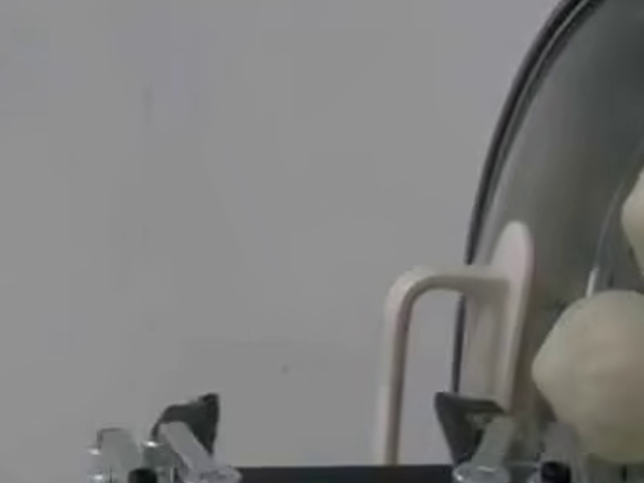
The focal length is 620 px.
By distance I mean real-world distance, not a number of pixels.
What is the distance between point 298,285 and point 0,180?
263 mm

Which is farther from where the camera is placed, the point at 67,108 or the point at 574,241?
the point at 67,108

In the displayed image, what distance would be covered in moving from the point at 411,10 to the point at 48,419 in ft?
1.511

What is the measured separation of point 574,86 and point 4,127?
1.443 feet

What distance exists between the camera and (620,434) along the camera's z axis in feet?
0.860

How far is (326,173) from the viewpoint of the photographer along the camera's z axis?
1.702ft

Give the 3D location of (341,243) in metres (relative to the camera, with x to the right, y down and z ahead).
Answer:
(0.016, 0.002, 0.523)

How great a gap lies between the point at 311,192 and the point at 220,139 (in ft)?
0.285

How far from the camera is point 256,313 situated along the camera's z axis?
526 mm

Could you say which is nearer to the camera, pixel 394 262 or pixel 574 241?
pixel 574 241

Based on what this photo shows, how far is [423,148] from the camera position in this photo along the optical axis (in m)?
0.519

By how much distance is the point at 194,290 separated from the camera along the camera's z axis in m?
0.523

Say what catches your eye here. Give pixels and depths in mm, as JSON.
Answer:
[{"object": "baozi", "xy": [610, 375], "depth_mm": 263}]

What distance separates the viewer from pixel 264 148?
516mm

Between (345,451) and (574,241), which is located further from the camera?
(345,451)

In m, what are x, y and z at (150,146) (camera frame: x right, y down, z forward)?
(-0.142, -0.078, 0.512)

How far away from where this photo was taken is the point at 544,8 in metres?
0.512

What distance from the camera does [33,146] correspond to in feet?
1.663
